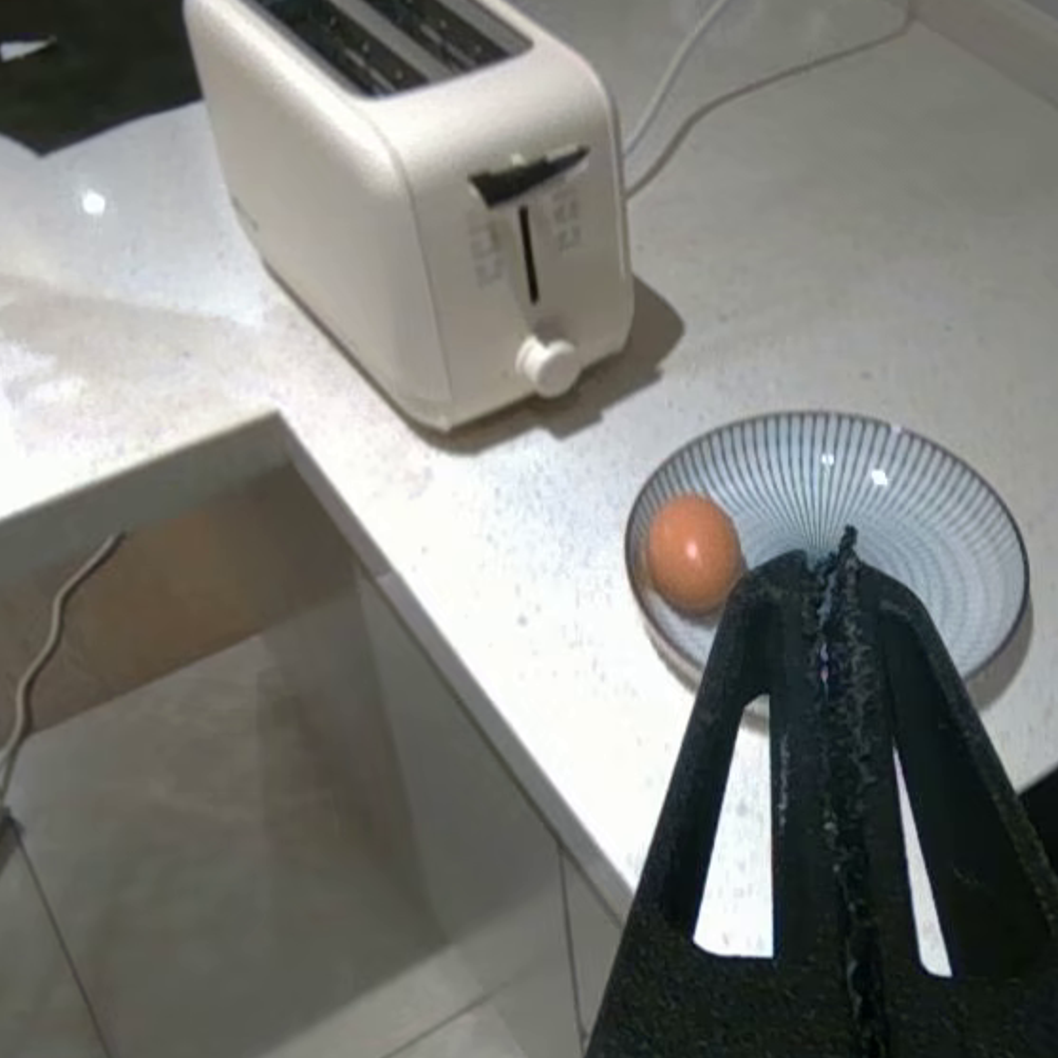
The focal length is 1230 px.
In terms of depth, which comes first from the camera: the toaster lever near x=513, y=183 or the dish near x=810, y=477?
toaster lever
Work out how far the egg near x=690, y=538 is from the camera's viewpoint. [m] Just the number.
0.53
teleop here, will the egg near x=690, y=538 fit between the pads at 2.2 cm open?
No
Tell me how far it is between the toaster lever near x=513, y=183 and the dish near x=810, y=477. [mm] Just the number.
191
